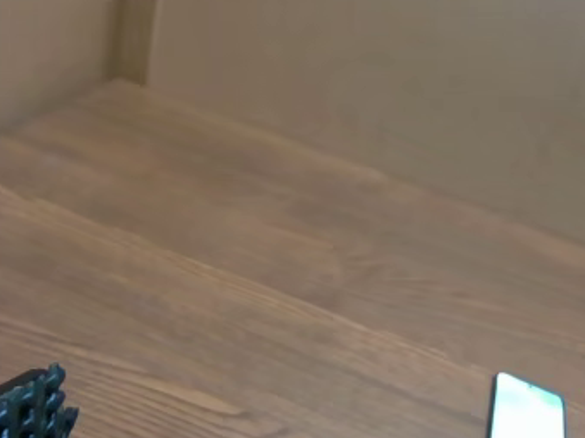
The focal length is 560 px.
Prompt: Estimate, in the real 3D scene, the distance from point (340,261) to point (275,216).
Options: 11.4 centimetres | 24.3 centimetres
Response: 11.4 centimetres

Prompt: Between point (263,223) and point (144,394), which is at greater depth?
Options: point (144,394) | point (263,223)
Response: point (263,223)

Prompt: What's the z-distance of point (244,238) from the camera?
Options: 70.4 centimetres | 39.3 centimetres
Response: 70.4 centimetres

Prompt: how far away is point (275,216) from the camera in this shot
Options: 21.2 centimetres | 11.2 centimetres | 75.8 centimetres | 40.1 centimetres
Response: 75.8 centimetres

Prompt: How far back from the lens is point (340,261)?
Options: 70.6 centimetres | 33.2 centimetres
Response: 70.6 centimetres

